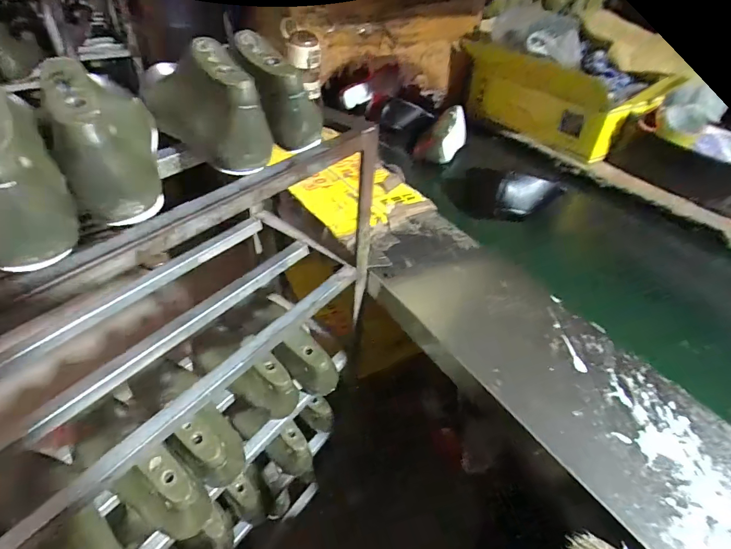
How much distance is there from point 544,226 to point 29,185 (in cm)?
108.3

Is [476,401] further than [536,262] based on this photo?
No

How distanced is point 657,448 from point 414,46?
0.990 meters

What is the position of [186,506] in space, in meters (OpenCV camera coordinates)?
(-0.214, 0.277, 0.476)

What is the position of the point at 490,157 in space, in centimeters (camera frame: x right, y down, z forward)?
(37.5, -35.0, 119.8)

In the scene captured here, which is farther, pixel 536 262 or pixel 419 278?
pixel 536 262

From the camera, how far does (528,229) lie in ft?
3.656

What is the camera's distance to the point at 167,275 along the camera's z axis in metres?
0.609

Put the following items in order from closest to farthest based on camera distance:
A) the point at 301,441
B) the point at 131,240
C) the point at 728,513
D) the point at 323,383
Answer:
the point at 131,240 < the point at 728,513 < the point at 323,383 < the point at 301,441

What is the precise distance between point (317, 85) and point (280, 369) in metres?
0.638

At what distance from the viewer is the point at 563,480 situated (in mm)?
431

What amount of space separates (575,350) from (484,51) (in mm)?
896

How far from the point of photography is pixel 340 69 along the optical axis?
995 millimetres

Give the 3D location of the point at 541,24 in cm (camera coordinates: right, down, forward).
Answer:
(40.8, -57.7, 92.1)

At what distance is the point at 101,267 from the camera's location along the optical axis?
284 mm

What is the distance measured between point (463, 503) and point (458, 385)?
0.642 ft

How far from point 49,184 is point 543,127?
3.490 ft

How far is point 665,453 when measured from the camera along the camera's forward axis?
44.1 cm

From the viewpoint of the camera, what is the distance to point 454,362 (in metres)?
0.533

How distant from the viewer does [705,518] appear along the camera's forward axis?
0.396 m

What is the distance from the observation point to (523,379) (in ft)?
1.604

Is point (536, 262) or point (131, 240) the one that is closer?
point (131, 240)

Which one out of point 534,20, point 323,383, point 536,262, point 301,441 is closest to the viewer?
point 323,383
